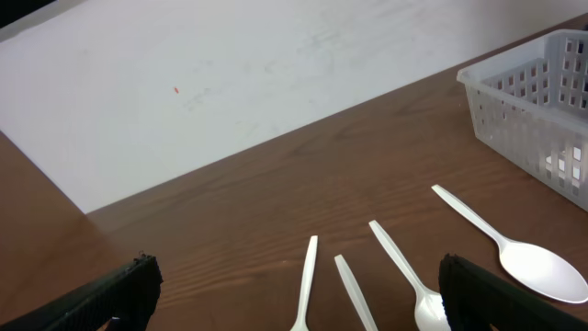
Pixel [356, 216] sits 0.35 m from the camera.
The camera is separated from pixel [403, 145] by 0.43 m.
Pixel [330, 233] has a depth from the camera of 0.34 m.
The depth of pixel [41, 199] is 0.60 m.
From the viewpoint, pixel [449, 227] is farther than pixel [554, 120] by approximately 0.06 m.
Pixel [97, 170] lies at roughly 0.62 m from the camera.
